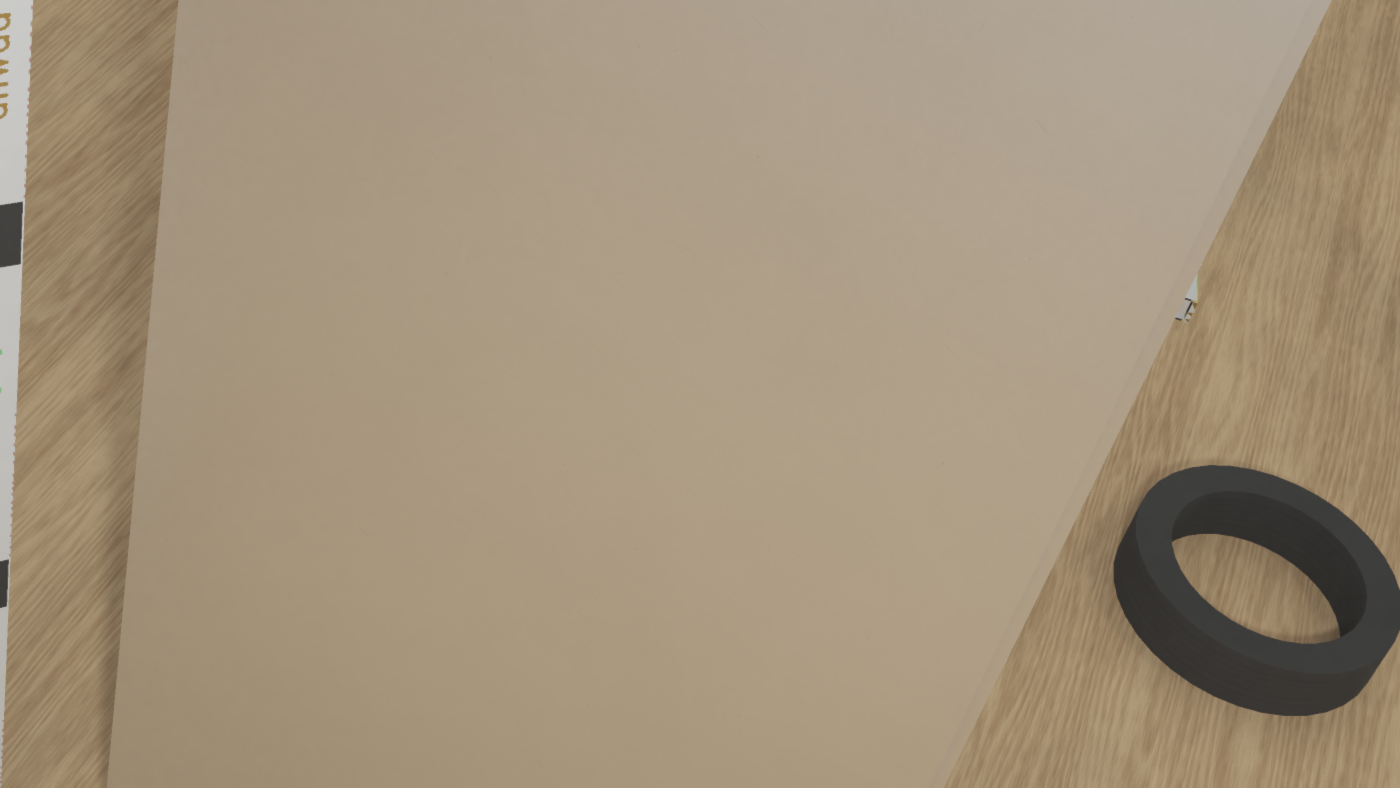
Which of pixel [312, 765] and pixel [1286, 113] is at the front, depth-wise? Answer in a sentence.
Answer: It's pixel [312, 765].
Length of the straight line joining pixel [312, 765] and pixel [741, 99]? Tell me briefly.
Answer: Roughly 24.4cm.
distance from camera to pixel [1319, 525]? Tell me briefly.
Answer: Depth: 85.6cm.
